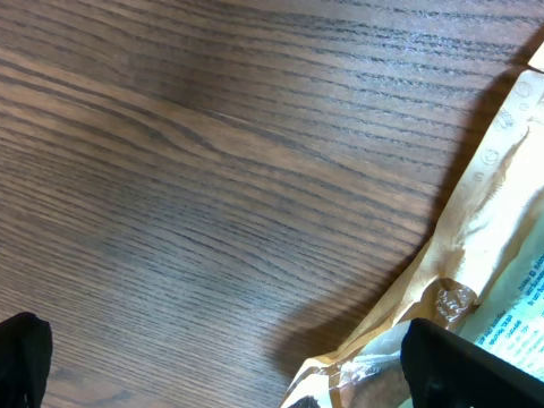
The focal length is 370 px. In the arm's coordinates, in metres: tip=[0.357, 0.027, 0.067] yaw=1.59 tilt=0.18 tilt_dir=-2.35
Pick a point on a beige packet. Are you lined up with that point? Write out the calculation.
Beige packet: at (527, 163)
Where the gripper would land: (241, 228)
Gap right in the picture ≈ 0.100 m
Gap up in the picture ≈ 0.037 m
Picture right, in the arm's axes = (cos(yaw), sin(yaw)) = (cos(1.59), sin(1.59)) = (-0.019, 1.000)
Picture up, in the arm's axes = (-sin(yaw), cos(yaw)) = (-1.000, -0.019)
Move = gap right × picture right + gap up × picture up = 0.100 × (-0.019, 1.000) + 0.037 × (-1.000, -0.019) = (-0.039, 0.099) m
New position = tip + move = (0.357, 0.027) + (-0.039, 0.099) = (0.318, 0.126) m
Length of the move = √((-0.039)² + 0.099²) = 0.106 m
Lined up (within 0.02 m)? 0.106 ≥ 0.02, so no
